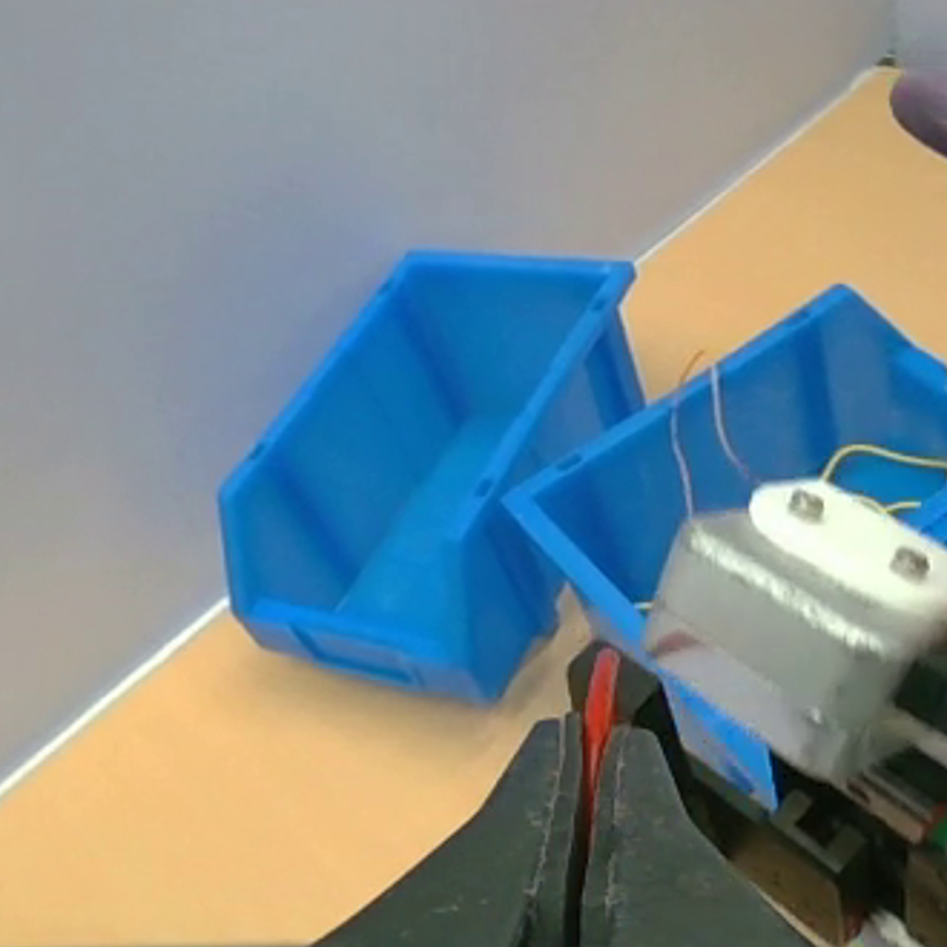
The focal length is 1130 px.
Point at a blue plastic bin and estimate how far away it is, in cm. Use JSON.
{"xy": [383, 563], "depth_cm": 66.3}
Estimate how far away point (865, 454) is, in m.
0.623
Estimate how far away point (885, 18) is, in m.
0.883
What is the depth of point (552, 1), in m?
0.662
